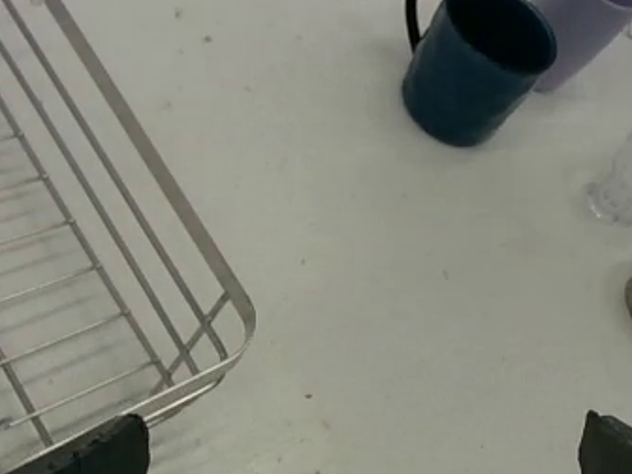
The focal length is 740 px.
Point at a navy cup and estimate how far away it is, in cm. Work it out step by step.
Pixel: (495, 21)
Opposite edges: (413, 54), (553, 59)
Size in the image = √((553 - 413)² + (59 - 54)²) = 140 px
Physical size ≈ 10.0 cm
Depth = focal length × physical size / size in the image = 740 × 10.0 / 140 = 52.9 cm
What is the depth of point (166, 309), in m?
0.407
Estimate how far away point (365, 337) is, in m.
0.451
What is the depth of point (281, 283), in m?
0.444
